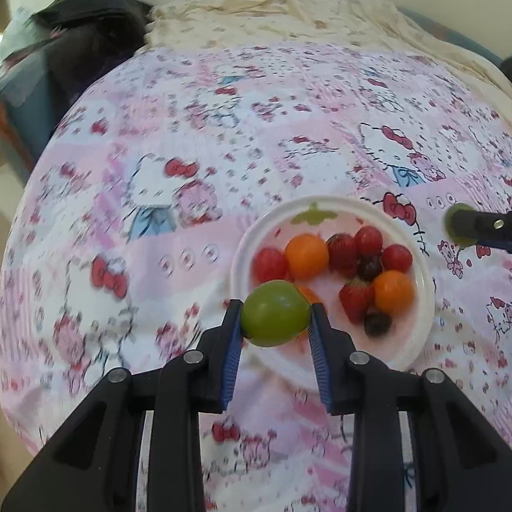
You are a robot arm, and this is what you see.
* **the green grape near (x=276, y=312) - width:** 3.2 centimeters
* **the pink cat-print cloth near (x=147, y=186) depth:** 26.8 centimeters
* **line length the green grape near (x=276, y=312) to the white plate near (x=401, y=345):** 16.6 centimeters
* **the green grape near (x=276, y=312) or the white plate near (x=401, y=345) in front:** the green grape
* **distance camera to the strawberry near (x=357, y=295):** 21.6 centimeters
